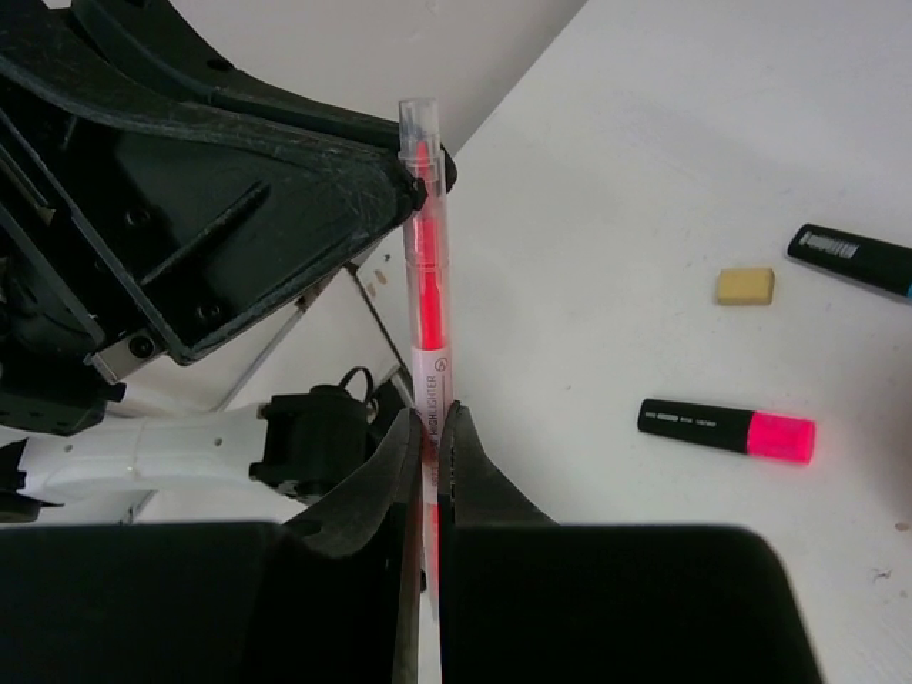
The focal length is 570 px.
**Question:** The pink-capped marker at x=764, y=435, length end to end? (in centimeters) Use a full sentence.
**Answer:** A ruler laid along the pink-capped marker at x=764, y=435 would read about 10.4cm.

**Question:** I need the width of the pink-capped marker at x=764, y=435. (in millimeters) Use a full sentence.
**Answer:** The span of the pink-capped marker at x=764, y=435 from edge to edge is 24mm.

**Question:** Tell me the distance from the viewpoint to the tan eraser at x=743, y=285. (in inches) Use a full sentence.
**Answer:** In camera coordinates, the tan eraser at x=743, y=285 has a depth of 14.6in.

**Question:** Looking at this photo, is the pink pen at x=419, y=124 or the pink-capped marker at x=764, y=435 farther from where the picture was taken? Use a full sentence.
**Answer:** As for the pink pen at x=419, y=124 and the pink-capped marker at x=764, y=435, the farther away is the pink-capped marker.

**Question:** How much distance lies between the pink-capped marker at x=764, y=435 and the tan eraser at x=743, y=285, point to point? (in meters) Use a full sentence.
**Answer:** The estimated distance from the tan eraser at x=743, y=285 to the pink-capped marker at x=764, y=435 is 0.102m.

